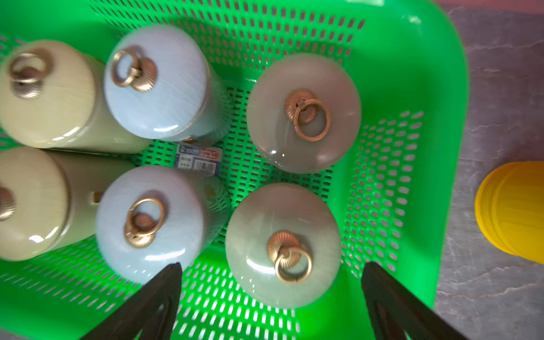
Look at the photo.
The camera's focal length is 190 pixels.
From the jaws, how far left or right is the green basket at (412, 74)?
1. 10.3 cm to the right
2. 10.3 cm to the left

1

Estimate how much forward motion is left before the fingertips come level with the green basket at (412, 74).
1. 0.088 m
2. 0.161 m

1

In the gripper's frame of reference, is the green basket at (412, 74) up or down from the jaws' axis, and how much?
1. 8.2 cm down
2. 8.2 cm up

2

